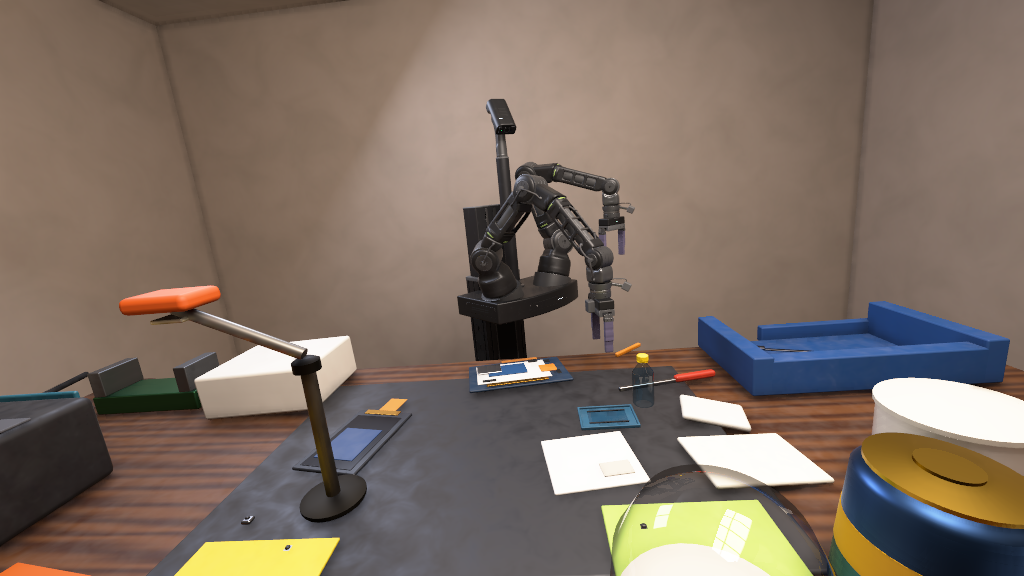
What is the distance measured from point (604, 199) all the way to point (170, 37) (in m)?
3.14

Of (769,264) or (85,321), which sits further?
(769,264)

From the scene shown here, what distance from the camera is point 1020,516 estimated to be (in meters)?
0.41

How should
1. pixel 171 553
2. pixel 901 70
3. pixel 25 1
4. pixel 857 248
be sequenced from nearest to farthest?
pixel 171 553 < pixel 25 1 < pixel 901 70 < pixel 857 248

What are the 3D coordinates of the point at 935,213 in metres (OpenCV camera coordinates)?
(2.244, -0.395, 2.188)

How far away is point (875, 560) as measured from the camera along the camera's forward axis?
1.553 feet

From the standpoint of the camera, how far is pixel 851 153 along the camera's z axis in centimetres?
265.7

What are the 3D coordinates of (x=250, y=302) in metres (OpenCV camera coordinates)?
(-1.969, 0.109, 3.110)

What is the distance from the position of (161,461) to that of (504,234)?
1.11 m

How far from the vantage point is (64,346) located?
2.07 metres

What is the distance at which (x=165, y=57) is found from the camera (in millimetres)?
2759

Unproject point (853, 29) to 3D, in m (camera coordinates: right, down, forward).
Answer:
(2.072, -1.568, 2.506)

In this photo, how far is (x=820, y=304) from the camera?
2.88 metres

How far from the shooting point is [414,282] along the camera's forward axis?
3.00 metres

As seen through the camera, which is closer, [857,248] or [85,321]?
[85,321]

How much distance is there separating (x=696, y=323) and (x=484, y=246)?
2096 millimetres

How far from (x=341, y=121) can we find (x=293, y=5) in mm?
730

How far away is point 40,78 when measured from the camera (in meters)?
2.05

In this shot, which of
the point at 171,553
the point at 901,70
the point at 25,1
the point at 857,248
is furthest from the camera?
the point at 857,248

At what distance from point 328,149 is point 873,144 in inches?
137.89

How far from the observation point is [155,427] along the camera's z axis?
46.51 inches

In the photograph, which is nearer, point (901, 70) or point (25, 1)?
point (25, 1)

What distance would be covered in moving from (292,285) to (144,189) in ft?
3.32
